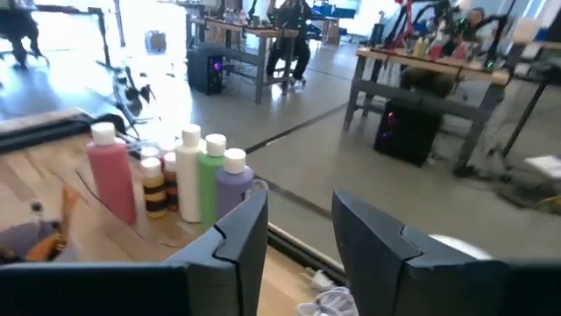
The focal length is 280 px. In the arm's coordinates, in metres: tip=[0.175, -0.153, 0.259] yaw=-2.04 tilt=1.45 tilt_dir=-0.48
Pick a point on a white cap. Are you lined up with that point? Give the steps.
White cap: at (234, 154)
Where the gripper would land, going straight down: below the picture
Offset right in the picture ≈ -0.058 m
Offset up in the picture ≈ 0.229 m
Picture right, in the arm's axes = (cos(yaw), sin(yaw)) = (cos(-2.04), sin(-2.04)) = (-0.452, -0.892)
Picture up, in the arm's axes = (-sin(yaw), cos(yaw)) = (0.892, -0.452)
Move = offset right × picture right + offset up × picture up = -0.058 × (-0.452, -0.892) + 0.229 × (0.892, -0.452) = (0.230, -0.052) m
Target = tip + move = (0.175, -0.153) + (0.230, -0.052) = (0.405, -0.205) m
Distance to move = √(0.230² + (-0.052)²) = 0.236 m
Lined up (within 0.02 m)? 0.236 ≥ 0.02, so no
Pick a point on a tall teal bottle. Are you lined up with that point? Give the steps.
Tall teal bottle: at (211, 158)
Where the gripper would land, going straight down: below the picture
Offset right in the picture ≈ -0.093 m
Offset up in the picture ≈ 0.257 m
Picture right, in the arm's axes = (cos(yaw), sin(yaw)) = (cos(-2.04), sin(-2.04)) = (-0.452, -0.892)
Picture up, in the arm's axes = (-sin(yaw), cos(yaw)) = (0.892, -0.452)
Move = offset right × picture right + offset up × picture up = -0.093 × (-0.452, -0.892) + 0.257 × (0.892, -0.452) = (0.271, -0.033) m
Target = tip + move = (0.175, -0.153) + (0.271, -0.033) = (0.446, -0.186) m
Distance to move = √(0.271² + (-0.033)²) = 0.273 m
Lined up (within 0.02 m)? 0.273 ≥ 0.02, so no
